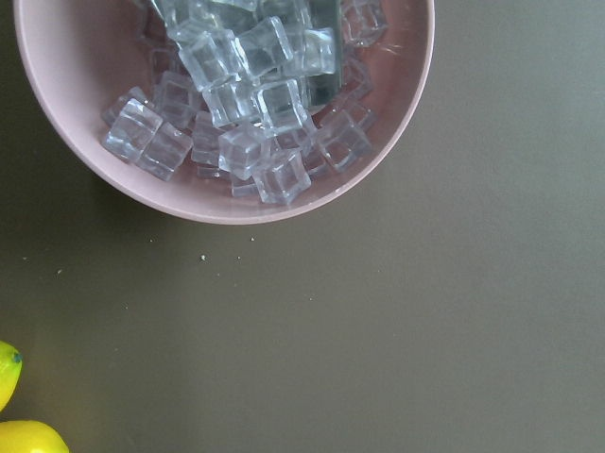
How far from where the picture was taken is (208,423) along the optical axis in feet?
1.072

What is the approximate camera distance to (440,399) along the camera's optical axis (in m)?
0.345

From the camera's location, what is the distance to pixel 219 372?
1.064 feet

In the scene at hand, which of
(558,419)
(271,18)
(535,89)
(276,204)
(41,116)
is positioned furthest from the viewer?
(558,419)

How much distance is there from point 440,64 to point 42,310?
33.6cm

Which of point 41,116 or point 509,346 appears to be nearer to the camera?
point 41,116

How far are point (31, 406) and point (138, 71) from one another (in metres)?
0.248

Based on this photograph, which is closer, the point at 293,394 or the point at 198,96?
the point at 198,96

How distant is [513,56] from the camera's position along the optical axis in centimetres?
32.7

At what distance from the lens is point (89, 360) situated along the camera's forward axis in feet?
1.027

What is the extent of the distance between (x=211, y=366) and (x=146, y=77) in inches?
8.17

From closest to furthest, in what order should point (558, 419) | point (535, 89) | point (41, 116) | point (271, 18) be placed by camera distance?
point (271, 18), point (41, 116), point (535, 89), point (558, 419)

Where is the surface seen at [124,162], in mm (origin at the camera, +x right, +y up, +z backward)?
(-98, 34, -238)

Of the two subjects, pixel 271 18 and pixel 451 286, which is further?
pixel 451 286

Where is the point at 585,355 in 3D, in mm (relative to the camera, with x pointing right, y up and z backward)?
(230, -106, -355)

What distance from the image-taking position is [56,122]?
0.672 feet

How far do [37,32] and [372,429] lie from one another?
13.33 inches

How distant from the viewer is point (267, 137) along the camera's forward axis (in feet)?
0.761

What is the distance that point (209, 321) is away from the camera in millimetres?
320

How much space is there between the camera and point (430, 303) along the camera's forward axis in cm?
33.7

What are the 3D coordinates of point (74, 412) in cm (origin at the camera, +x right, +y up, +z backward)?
(-16.6, -13.6, -31.5)

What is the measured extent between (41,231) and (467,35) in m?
0.335

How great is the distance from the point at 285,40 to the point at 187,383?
24.6 centimetres
